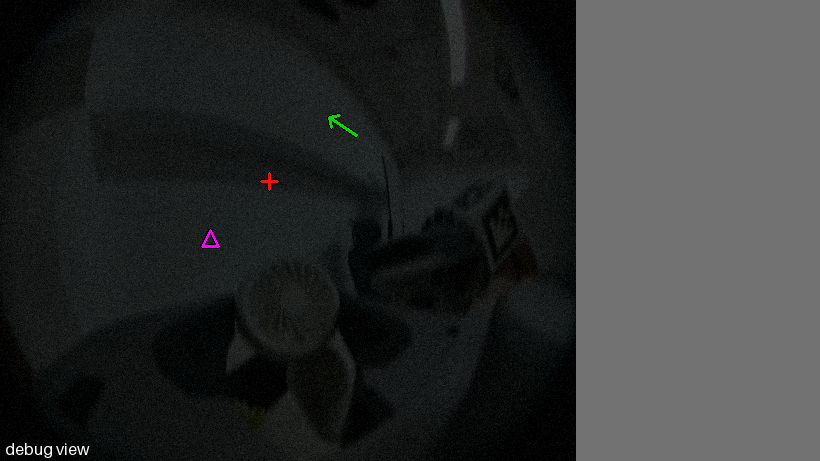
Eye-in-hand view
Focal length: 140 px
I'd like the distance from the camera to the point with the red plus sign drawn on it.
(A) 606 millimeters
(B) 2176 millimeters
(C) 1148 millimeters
A
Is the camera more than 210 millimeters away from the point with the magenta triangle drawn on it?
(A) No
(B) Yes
B
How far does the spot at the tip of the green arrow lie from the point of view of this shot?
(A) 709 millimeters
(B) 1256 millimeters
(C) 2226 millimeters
A
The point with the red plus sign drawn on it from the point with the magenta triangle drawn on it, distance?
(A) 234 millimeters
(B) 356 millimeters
B
